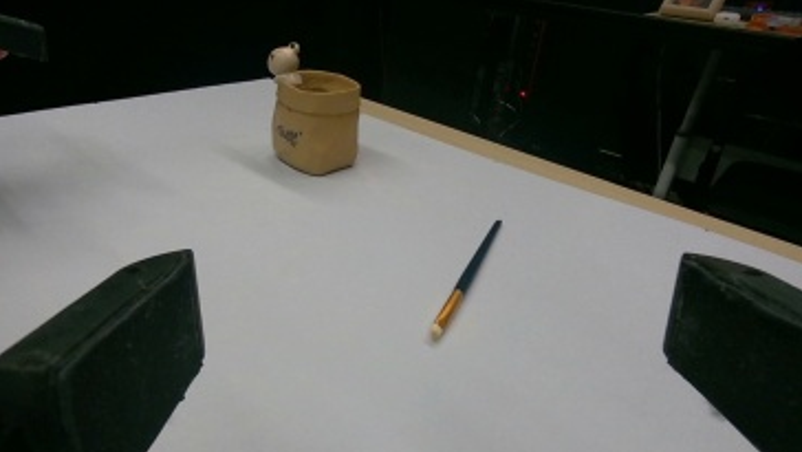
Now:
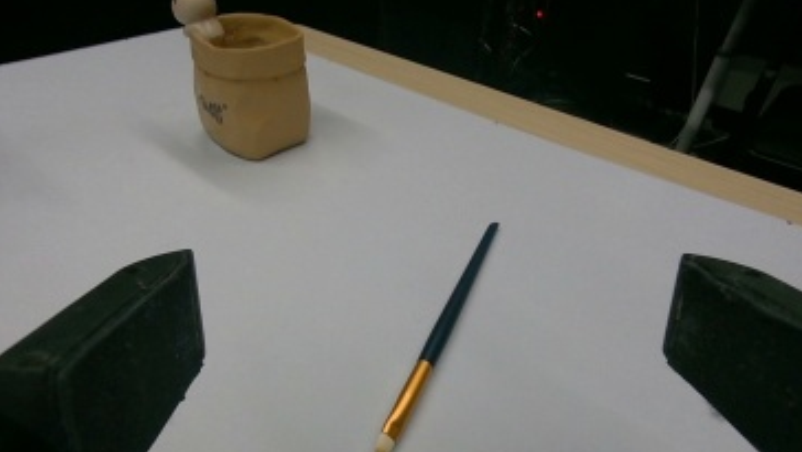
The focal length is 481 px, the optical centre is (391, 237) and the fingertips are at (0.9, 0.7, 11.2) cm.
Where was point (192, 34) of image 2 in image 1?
[281, 81]
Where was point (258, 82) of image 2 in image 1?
[327, 117]
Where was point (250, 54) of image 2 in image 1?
[323, 96]
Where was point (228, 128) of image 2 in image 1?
[299, 150]
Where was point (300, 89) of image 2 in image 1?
[355, 125]
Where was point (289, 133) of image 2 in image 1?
[344, 157]
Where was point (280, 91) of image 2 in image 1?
[341, 125]
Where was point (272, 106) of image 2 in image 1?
[334, 135]
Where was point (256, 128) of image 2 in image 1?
[322, 150]
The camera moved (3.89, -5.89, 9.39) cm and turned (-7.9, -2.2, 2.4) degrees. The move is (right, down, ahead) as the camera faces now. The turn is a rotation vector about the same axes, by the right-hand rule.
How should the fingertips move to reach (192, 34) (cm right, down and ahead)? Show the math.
Match in image 1: (281, 81)
Lens distortion: small
With the camera's turn undone = (281, 81) rotated by (7.9, 2.2, -2.4) degrees = (287, 10)
Shift in x = 287 - 192 = 95 px
Pixels from centre = 287 - 391 = -104 px
Depth = (focal length * move right - pixels from centre * move ahead) / shift = (481 * 3.89 - (-104) * 9.39) / 95 = (1871.09 - (-976.56)) / 95 = 2847.65 / 95 = 30.0 cm
Right of the camera: about -12.5 cm
Down from the camera: about -12.8 cm
From the fingertips = (right, down, depth) - fingertips = (-12.5, -12.8, 30.0) - (0.9, 0.7, 11.2) = (-13.4, -13.5, 18.8) cm
Is that point where the fingertips would close? no
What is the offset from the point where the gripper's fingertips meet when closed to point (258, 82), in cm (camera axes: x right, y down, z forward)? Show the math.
Match in image 1: (327, 117)
Lens distortion: small
With the camera's turn undone = (327, 117) rotated by (7.9, 2.2, -2.4) degrees = (337, 47)
Shift in x = 337 - 258 = 79 px
Pixels from centre = 337 - 391 = -54 px
Depth = (focal length * move right - pixels from centre * move ahead) / shift = (481 * 3.89 - (-54) * 9.39) / 79 = (1871.09 - (-507.06)) / 79 = 2378.15 / 79 = 30.1 cm
Right of the camera = (x - centre x) * depth / focal length = (258 - 391) * 30.1 / 481 = -8.3 cm
Down from the camera = (y - centre y) * depth / focal length = (82 - 237) * 30.1 / 481 = -9.7 cm
From the fingertips = (right, down, depth) - fingertips = (-8.3, -9.7, 30.1) - (0.9, 0.7, 11.2) = (-9.2, -10.4, 18.9) cm
Is that point where the fingertips would close? no
